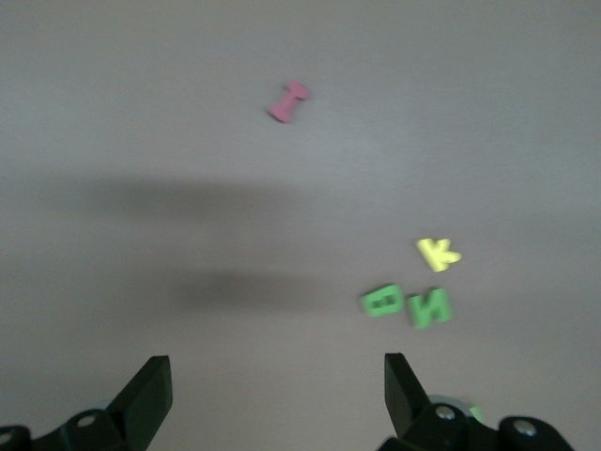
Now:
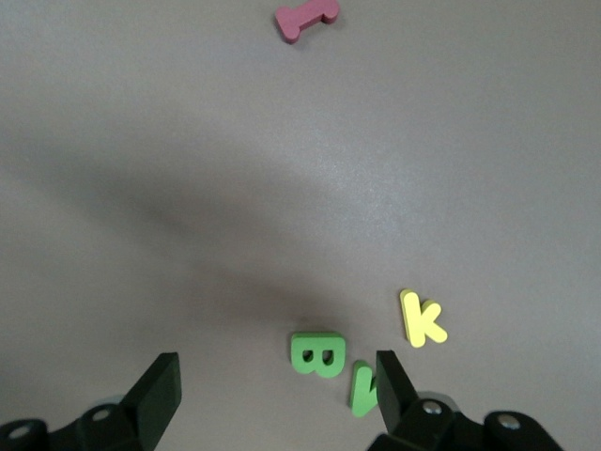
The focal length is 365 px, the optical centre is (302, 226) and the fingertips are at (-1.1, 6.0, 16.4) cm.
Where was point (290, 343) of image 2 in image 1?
[359, 301]
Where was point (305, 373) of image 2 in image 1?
[379, 315]
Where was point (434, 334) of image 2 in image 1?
[451, 257]
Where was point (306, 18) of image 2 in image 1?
[288, 103]
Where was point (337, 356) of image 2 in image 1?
[396, 296]
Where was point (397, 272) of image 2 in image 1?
[409, 231]
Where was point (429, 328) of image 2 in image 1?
[446, 255]
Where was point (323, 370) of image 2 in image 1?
[390, 308]
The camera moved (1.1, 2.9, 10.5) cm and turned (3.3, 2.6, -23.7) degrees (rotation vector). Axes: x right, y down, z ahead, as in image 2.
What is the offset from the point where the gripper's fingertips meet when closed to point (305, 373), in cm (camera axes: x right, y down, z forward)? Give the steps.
Match in image 1: (379, 315)
Lens distortion: small
Without the rotation = (379, 315) rotated by (-3.3, -2.6, 23.7) degrees = (317, 357)
Parallax in y = 357 − 373 = -16 px
Pixels from centre = 357 − 226 = 131 px
Depth = (focal length × move down − pixels from centre × move ahead) / parallax = (365 × 2.9 − 131 × 10.5) / (-16) = (1058.5 − 1375.5) / (-16) = -317 / (-16) = 19.8 cm
Right of the camera = (x − centre x) × depth / focal length = (305 − 302) × 19.8 / 365 = 0.2 cm
Down from the camera = (y − centre y) × depth / focal length = (373 − 226) × 19.8 / 365 = 8.0 cm
Offset = (right, down, depth) − fingertips = (0.2, 8.0, 19.8) − (-1.1, 6.0, 16.4) = (1.3, 2.0, 3.4) cm
If I closed now, would that point be between the fingertips? no
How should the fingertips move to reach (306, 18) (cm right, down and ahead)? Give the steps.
Match in image 1: (288, 103)
Lens distortion: small
Without the rotation = (288, 103) rotated by (-3.3, -2.6, 23.7) degrees = (318, 127)
Parallax in y = 127 − 18 = 109 px
Pixels from centre = 127 − 226 = -99 px
Depth = (focal length × move down − pixels from centre × move ahead) / parallax = (365 × 2.9 − (-99) × 10.5) / 109 = (1058.5 − (-1039.5)) / 109 = 2098 / 109 = 19.2 cm
Right of the camera ≈ 0.2 cm
Down from the camera ≈ -11.1 cm
Offset = (right, down, depth) − fingertips = (0.2, -11.1, 19.2) − (-1.1, 6.0, 16.4) = (1.3, -17.1, 2.8) cm
If I closed now, would that point be between the fingertips? no
